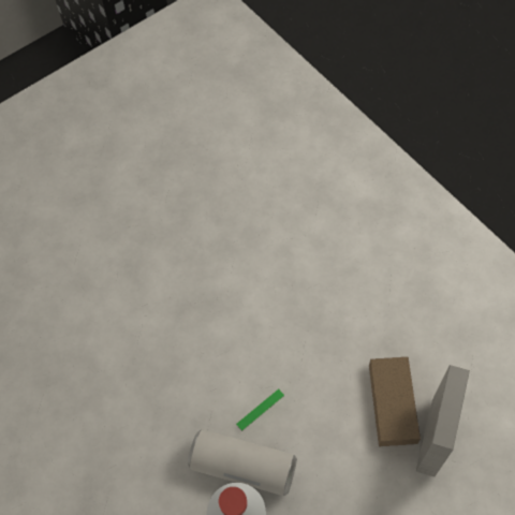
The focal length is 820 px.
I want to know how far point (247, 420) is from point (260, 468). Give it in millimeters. 92
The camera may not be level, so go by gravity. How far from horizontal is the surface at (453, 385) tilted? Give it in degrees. 0
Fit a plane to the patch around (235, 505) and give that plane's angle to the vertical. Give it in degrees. 90
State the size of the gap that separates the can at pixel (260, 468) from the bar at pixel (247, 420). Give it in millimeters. 24
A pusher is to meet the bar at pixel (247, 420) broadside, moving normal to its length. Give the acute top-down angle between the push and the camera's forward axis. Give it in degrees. 40
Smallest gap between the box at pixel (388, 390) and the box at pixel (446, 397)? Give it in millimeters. 5
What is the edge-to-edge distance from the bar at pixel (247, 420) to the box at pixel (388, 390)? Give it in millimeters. 121
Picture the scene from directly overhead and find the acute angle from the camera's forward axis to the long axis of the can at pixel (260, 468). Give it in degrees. 70
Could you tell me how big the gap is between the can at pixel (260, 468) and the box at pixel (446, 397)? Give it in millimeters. 157
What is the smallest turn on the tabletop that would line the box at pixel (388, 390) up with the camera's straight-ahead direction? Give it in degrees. 1
